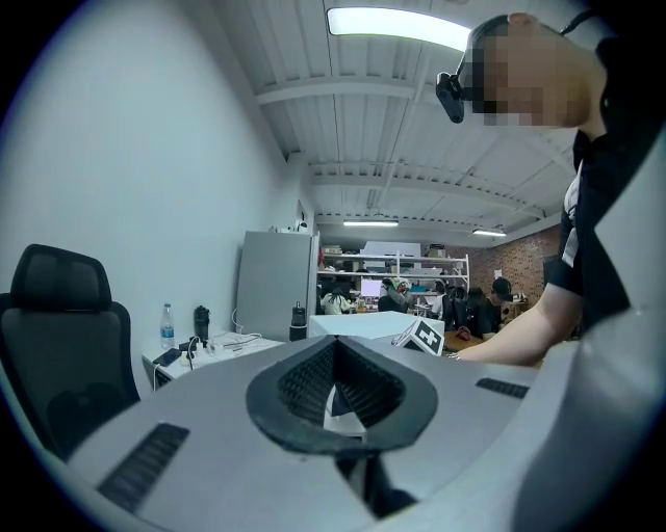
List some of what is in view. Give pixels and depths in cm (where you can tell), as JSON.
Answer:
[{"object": "red brick back wall", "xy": [519, 255]}, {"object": "long ceiling strip light", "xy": [401, 27]}, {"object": "lit computer monitor", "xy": [372, 288], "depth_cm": 307.2}]

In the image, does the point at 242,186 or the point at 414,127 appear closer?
the point at 242,186

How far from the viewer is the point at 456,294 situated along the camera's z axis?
137.7 centimetres

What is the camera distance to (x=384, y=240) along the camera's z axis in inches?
158.73

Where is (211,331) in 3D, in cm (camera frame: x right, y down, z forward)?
(-78.5, 47.0, 81.6)

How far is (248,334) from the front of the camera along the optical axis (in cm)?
94.8

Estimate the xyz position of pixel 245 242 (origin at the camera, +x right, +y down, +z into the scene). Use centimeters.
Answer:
(-63.6, -12.3, 104.6)

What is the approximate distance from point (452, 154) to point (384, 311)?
7.497 feet

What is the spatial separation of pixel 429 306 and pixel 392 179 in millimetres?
2577

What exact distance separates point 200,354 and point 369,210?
3722 millimetres

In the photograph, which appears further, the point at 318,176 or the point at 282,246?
the point at 318,176

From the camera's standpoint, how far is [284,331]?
979 mm

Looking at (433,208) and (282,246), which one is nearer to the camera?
(282,246)

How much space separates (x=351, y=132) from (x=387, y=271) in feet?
10.063

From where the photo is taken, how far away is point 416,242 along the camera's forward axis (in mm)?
4006

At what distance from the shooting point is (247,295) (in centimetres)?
99.3

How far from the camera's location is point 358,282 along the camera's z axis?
3589mm

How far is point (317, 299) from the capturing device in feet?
7.912
